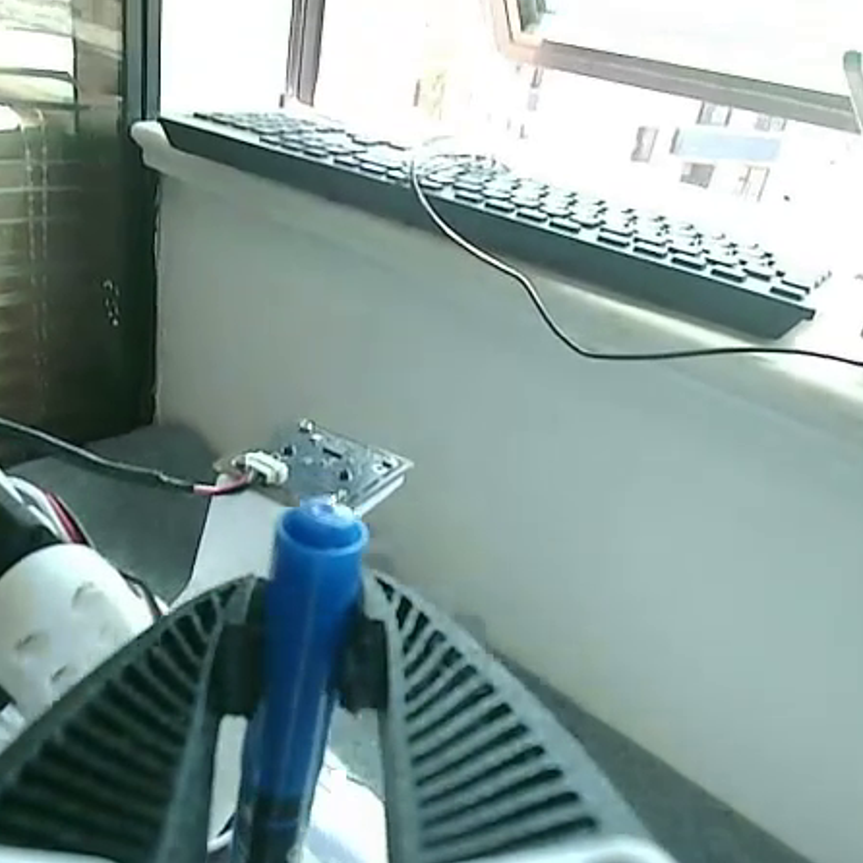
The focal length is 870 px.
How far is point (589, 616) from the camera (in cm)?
55.2
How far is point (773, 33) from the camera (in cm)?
79.6
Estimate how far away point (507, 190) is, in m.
0.521
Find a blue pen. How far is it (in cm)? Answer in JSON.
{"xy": [312, 595], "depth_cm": 11.6}
